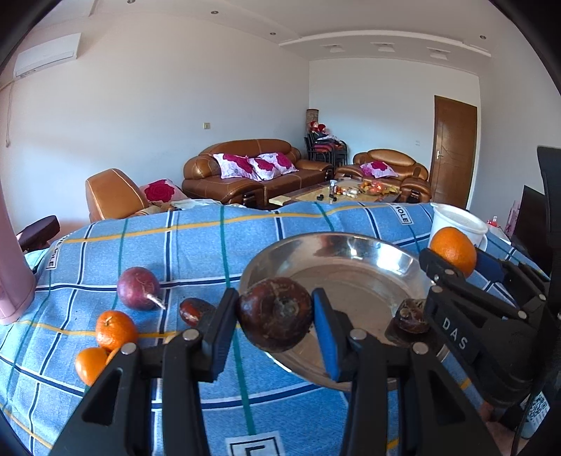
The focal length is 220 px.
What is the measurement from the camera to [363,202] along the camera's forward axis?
1.167ft

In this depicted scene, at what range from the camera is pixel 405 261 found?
251 millimetres

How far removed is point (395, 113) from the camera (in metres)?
2.984

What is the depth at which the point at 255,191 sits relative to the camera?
212.2 cm

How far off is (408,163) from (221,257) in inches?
147.37

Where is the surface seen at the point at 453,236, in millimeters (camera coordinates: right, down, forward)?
(141, -3, 125)

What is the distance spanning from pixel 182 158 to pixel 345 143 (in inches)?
120.48

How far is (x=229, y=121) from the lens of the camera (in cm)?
265.9

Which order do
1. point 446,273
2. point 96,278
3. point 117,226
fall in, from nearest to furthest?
1. point 446,273
2. point 96,278
3. point 117,226

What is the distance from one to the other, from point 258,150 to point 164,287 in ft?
9.721

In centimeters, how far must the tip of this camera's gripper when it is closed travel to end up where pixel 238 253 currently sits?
15.9

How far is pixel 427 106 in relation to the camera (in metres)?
2.549

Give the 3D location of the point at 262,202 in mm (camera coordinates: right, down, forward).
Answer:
(-127, -386, 2201)

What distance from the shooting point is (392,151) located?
309.1 centimetres

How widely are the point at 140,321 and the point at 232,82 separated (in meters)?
3.302

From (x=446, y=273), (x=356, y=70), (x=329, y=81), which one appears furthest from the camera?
(x=329, y=81)

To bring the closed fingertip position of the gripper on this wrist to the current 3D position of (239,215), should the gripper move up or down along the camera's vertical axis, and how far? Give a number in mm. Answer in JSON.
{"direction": "up", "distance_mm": 68}

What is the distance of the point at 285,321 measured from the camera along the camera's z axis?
0.101 metres

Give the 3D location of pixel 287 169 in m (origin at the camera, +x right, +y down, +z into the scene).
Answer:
(0.183, -0.963, 2.835)

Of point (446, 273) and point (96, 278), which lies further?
point (96, 278)

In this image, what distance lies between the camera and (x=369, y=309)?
218 mm

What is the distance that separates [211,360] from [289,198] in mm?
1618

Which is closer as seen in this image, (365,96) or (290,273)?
(290,273)

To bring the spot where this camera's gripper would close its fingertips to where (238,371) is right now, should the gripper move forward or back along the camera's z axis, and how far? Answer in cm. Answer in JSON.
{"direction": "forward", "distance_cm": 2.4}

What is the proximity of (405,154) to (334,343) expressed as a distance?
3965mm

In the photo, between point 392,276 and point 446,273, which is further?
point 392,276

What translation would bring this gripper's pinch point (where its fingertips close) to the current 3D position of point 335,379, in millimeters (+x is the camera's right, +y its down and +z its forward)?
(22, 14, -69)
